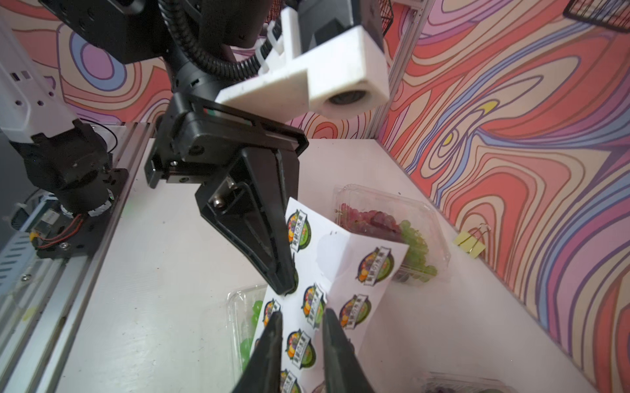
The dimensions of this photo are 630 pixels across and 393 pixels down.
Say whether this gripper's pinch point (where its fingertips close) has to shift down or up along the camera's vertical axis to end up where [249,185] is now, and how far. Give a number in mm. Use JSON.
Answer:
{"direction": "up", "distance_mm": 56}

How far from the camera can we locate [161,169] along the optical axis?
0.138 m

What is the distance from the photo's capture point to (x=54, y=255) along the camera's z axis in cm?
32.6

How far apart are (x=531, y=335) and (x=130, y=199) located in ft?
2.521

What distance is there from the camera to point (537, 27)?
16.27 inches

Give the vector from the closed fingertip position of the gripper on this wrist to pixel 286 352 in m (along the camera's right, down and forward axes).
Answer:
(-0.012, 0.040, 0.041)

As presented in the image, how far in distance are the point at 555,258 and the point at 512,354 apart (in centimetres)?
18.8

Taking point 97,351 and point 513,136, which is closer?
point 97,351

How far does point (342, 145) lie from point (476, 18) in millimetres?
419

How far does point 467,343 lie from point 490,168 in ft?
1.154

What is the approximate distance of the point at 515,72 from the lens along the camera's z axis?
17.67 inches

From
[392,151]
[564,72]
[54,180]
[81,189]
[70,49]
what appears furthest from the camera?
[392,151]

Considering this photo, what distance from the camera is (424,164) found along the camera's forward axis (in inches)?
26.02

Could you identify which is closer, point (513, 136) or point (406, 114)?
point (513, 136)

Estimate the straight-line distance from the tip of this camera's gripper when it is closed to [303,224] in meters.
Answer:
0.047

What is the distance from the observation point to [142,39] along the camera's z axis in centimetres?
16.4

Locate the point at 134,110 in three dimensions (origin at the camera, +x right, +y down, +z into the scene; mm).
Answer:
(-461, -216, 597)

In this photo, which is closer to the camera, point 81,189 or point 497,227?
point 81,189

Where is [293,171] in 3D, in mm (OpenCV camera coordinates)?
(-8, -16, 151)

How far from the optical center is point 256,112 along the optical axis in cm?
14.3

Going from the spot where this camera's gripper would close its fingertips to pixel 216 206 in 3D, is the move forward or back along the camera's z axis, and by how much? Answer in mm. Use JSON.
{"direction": "forward", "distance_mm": 55}

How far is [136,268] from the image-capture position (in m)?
0.342

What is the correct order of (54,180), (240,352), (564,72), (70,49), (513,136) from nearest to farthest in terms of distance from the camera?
(240,352) < (54,180) < (564,72) < (513,136) < (70,49)

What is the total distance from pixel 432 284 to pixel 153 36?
51.6 centimetres

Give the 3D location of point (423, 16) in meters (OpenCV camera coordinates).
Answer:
(0.338, -0.473, 0.622)

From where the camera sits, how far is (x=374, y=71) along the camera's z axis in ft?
0.304

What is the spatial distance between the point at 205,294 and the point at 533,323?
0.574 meters
